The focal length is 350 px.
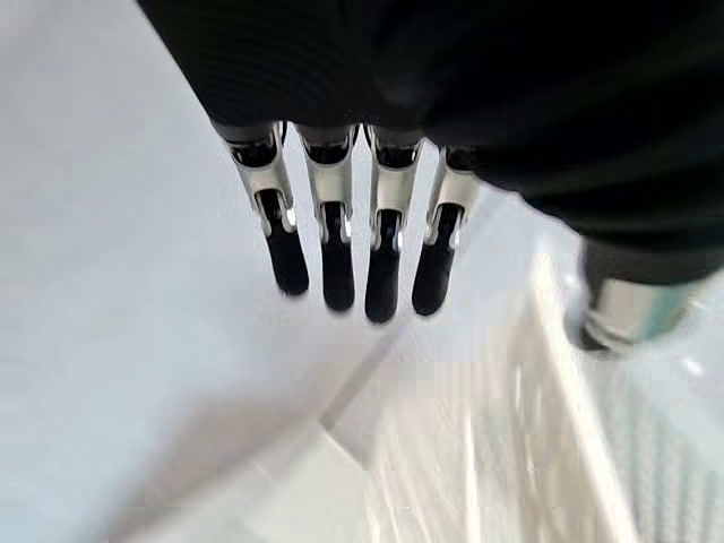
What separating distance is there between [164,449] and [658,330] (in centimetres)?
64.4

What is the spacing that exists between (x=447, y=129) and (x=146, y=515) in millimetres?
691

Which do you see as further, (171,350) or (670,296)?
(171,350)

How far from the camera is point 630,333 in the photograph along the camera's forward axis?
0.203 metres

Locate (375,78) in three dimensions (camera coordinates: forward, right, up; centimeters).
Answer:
(6.3, 0.1, 3.8)

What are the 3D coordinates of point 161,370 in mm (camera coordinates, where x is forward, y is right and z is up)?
(582, -343, -130)

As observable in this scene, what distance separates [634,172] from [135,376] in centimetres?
68.6

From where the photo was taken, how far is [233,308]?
1.979 feet

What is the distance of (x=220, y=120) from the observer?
0.075 m

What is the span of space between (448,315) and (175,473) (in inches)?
19.95

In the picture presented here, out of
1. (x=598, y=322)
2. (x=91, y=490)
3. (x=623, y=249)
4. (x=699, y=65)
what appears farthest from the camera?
(x=91, y=490)

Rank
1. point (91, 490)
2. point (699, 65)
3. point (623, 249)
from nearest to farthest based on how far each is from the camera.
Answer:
point (699, 65), point (623, 249), point (91, 490)

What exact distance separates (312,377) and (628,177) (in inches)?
21.34

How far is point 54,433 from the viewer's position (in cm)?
56.1

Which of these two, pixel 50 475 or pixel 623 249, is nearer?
pixel 623 249

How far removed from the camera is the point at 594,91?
75 millimetres

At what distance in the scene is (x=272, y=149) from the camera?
11.4 centimetres

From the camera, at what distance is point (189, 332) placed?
0.595 m

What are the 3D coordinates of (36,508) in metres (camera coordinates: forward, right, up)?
(0.540, -0.518, -0.339)

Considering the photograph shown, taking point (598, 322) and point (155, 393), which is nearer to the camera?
point (598, 322)

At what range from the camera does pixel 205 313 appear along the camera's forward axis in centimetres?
60.0

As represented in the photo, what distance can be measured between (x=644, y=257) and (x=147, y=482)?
683 mm

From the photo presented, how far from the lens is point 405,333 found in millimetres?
611
